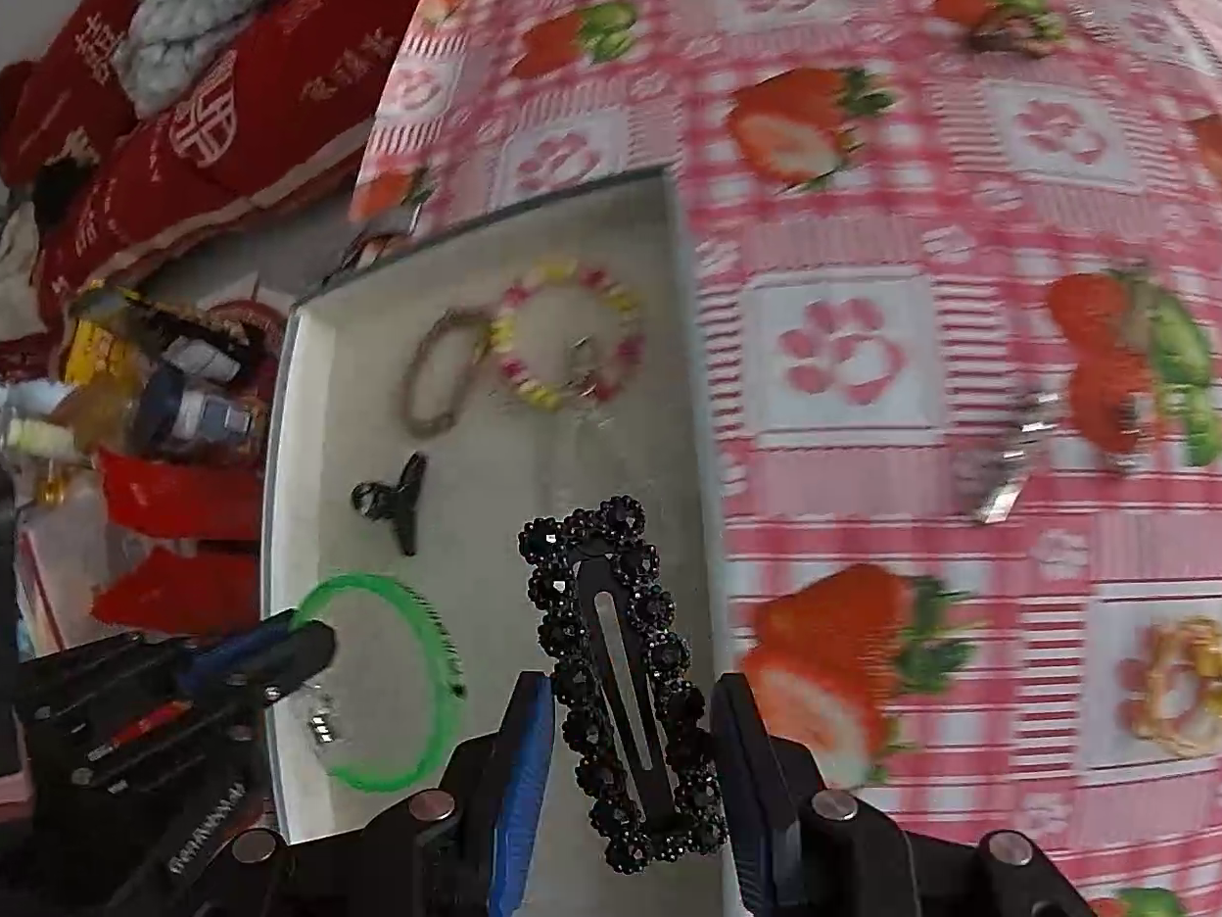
<question>Which one's nearer, the white tray or the black beaded clip at (x=598, y=551)?</question>
<answer>The black beaded clip.</answer>
<question>Before I do anything, I need to know how wide the black beaded clip at (x=598, y=551) is. Answer in m.</question>
<answer>About 0.025 meters.</answer>
